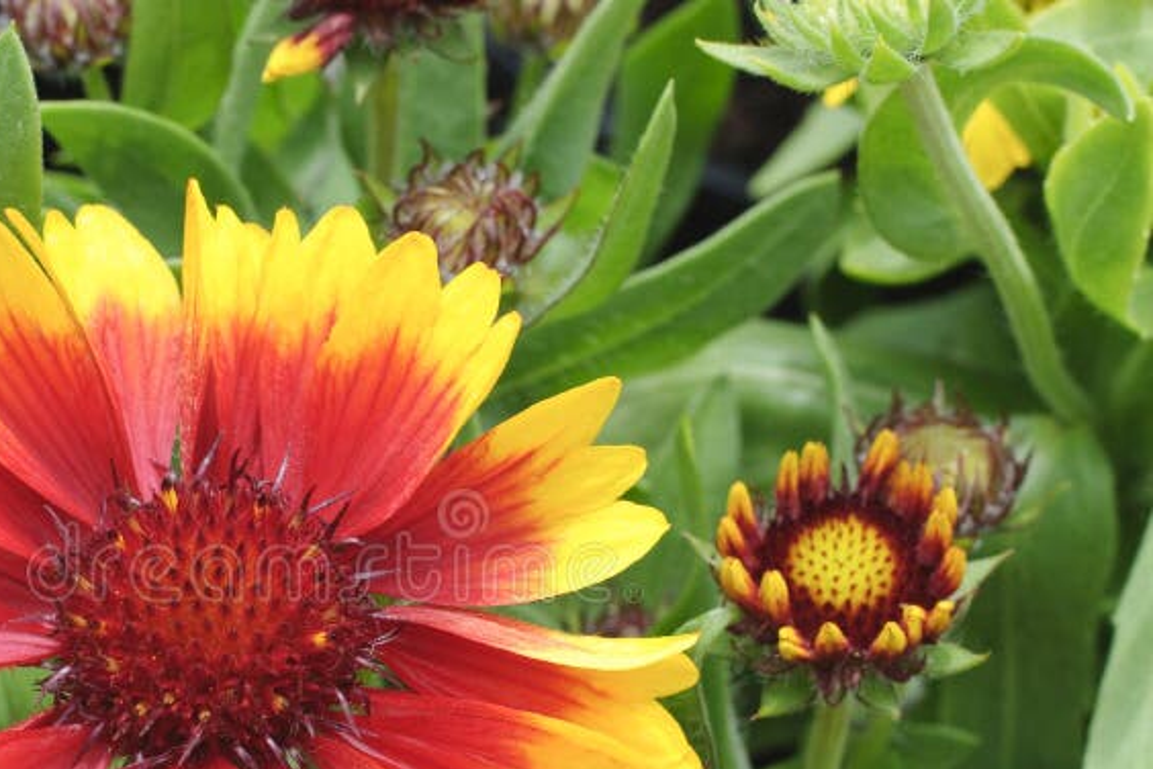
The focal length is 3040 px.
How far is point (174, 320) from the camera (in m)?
0.23
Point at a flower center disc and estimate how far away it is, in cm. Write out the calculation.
Pixel: (211, 626)
Edge pixels: (56, 626), (379, 626)
Apparent size = 379 − 56 = 323 px
Actual size ≈ 2.4 cm
Depth = focal length × actual size / apparent size = 3040 × 2.4 / 323 = 22.6 cm
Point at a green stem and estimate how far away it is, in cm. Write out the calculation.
Pixel: (996, 250)
Edge pixels: (914, 74), (1078, 418)
Apparent size = √((1078 − 914)² + (418 − 74)²) = 381 px
Actual size ≈ 3.4 cm
Depth = focal length × actual size / apparent size = 3040 × 3.4 / 381 = 27.1 cm
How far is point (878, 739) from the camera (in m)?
0.28
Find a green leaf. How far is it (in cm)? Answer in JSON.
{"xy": [1041, 610], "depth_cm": 29.1}
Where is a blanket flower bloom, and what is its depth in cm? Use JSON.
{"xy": [209, 622], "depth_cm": 23.0}
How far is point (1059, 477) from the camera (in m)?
0.29
